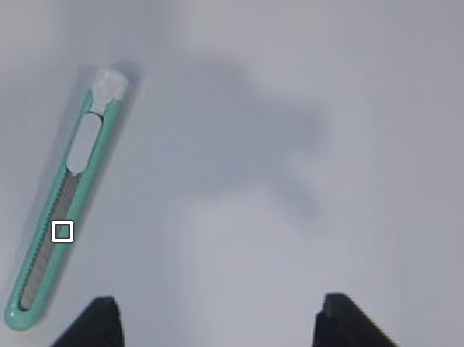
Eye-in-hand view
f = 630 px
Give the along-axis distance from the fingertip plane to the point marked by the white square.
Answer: around 0.157 meters
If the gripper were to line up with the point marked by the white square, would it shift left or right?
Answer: left
